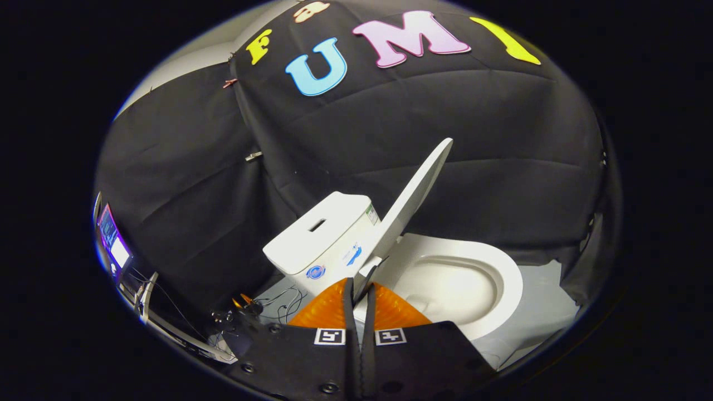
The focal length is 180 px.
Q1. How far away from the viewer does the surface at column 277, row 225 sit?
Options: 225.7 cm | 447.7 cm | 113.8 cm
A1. 113.8 cm

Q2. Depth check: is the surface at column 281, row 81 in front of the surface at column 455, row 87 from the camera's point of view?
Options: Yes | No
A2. No

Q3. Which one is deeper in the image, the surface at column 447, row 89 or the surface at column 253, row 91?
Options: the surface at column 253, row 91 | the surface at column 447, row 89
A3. the surface at column 253, row 91

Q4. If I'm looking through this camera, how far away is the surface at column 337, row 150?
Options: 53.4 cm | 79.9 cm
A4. 79.9 cm

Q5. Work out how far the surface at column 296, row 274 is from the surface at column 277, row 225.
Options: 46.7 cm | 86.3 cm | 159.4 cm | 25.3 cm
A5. 86.3 cm

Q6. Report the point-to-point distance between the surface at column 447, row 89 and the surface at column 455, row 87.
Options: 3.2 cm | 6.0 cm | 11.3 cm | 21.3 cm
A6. 3.2 cm

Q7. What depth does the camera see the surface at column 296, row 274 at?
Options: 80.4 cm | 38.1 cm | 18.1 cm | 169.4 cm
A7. 38.1 cm

